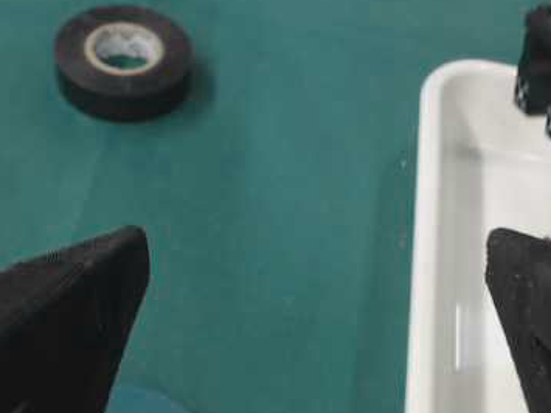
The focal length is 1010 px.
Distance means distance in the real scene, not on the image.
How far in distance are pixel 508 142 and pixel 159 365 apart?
0.211m

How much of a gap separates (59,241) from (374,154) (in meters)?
0.156

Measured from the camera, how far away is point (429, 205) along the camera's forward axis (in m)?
0.419

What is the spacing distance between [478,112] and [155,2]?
0.183 metres

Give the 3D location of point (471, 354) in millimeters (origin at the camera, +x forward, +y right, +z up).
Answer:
(419, 82, -62)

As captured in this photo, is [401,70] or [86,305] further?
[401,70]

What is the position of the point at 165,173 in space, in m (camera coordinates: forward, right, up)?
(0.465, -0.050, 0.015)

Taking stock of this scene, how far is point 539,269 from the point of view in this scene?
0.124 metres

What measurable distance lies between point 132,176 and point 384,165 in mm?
120

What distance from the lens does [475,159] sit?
49.3 cm

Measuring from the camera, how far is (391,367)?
411 millimetres

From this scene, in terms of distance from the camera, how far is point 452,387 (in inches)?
15.96

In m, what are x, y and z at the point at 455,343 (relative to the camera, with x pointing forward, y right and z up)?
(0.420, 0.076, -0.058)

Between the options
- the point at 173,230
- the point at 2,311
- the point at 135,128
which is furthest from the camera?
the point at 135,128

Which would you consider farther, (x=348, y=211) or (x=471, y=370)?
(x=348, y=211)

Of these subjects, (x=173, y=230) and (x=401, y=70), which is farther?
(x=401, y=70)

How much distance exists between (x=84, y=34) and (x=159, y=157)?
7.5 centimetres

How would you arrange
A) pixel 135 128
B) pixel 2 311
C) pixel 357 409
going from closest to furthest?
pixel 2 311 → pixel 357 409 → pixel 135 128

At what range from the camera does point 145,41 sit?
1.645 feet

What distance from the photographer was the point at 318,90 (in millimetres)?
515

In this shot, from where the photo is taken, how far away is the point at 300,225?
0.454 meters

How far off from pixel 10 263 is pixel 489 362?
20.3cm

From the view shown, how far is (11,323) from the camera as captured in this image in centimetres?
10.7
